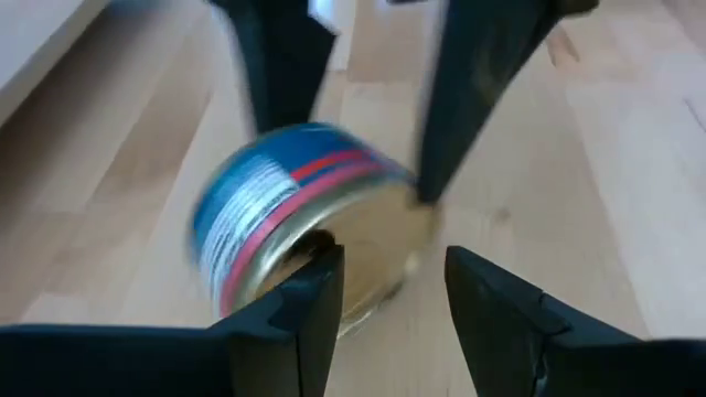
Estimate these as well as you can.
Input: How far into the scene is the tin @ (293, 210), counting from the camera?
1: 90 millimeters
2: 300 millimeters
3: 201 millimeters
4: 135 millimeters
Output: 1
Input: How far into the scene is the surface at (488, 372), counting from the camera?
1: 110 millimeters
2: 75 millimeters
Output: 2
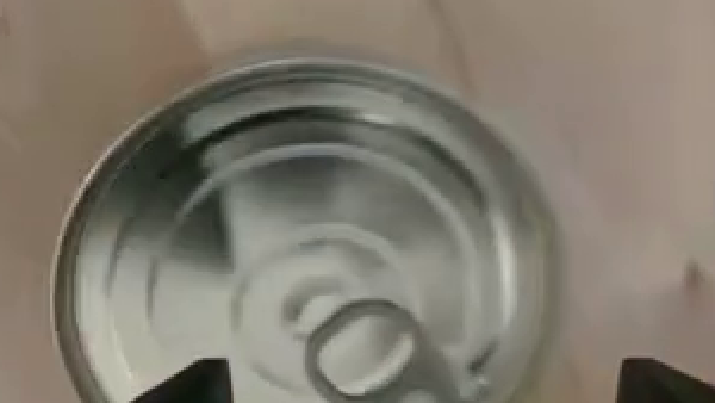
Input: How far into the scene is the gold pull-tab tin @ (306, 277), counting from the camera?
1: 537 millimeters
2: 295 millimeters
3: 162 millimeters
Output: 3
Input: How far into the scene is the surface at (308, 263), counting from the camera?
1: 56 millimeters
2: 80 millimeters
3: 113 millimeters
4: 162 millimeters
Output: 4
